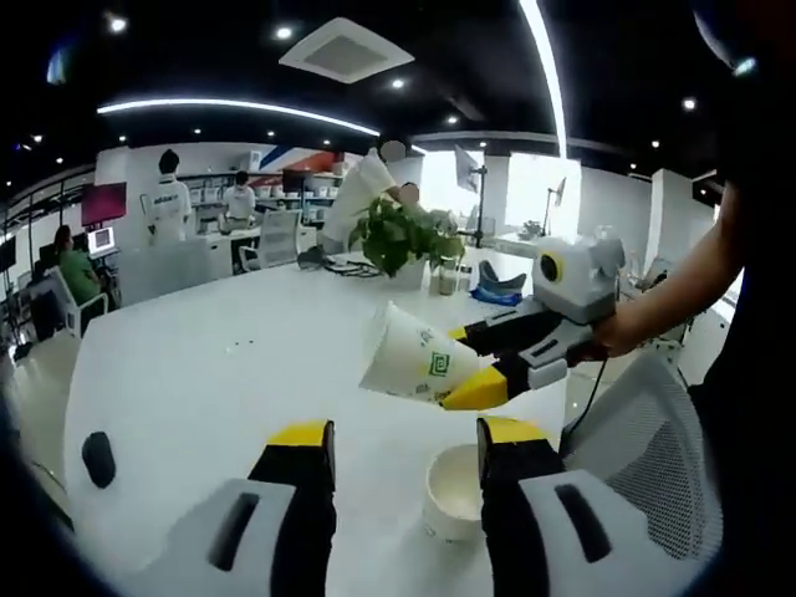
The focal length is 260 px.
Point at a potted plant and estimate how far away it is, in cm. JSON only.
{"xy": [402, 239], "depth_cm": 79.5}
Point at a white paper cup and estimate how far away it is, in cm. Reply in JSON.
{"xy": [452, 488], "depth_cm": 17.6}
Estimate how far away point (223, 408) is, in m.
0.311
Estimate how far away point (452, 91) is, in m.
3.111
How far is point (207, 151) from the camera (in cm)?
337.2
